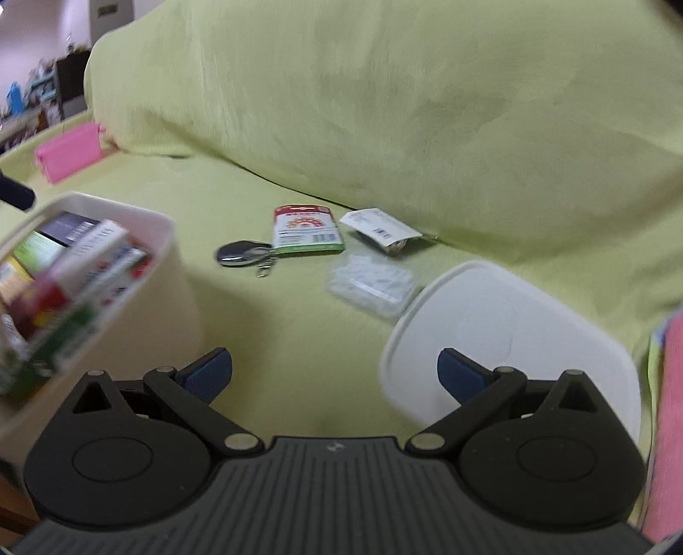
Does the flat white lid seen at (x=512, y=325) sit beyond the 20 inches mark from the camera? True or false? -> false
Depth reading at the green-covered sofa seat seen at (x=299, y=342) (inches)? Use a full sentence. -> The estimated depth of the green-covered sofa seat seen at (x=299, y=342) from the camera is 10.6 inches.
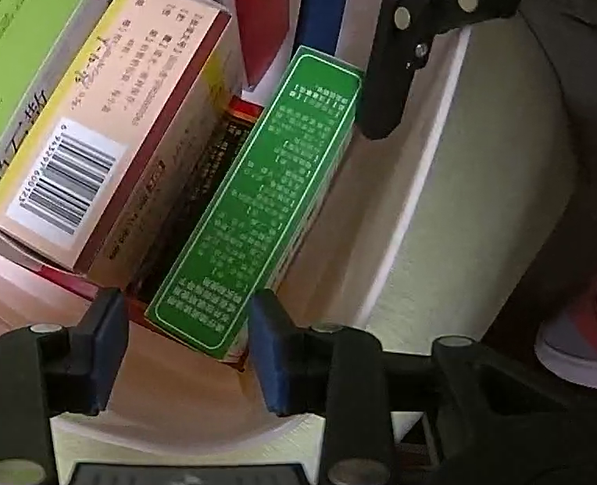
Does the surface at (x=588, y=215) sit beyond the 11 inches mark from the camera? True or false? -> true
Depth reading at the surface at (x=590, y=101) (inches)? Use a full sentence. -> The estimated depth of the surface at (x=590, y=101) from the camera is 14.9 inches.
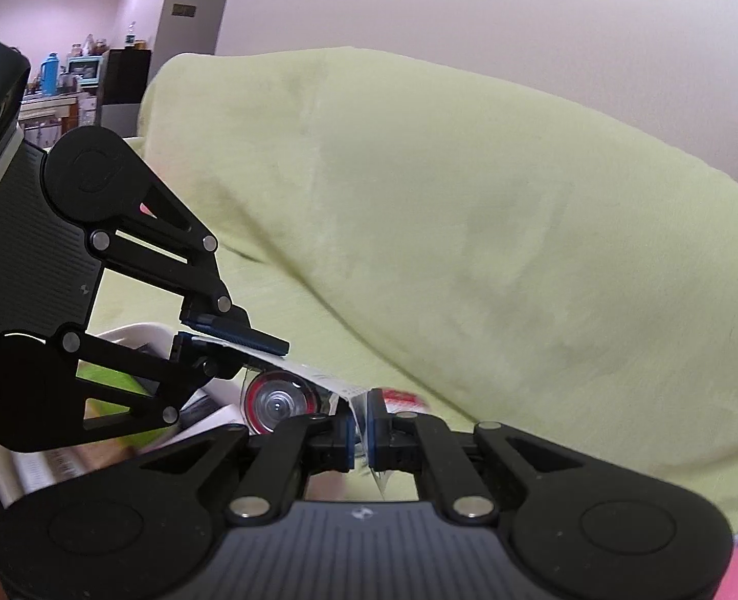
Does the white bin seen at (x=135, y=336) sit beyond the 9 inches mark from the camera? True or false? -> true
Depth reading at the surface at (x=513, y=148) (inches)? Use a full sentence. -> The estimated depth of the surface at (x=513, y=148) from the camera is 15.5 inches.
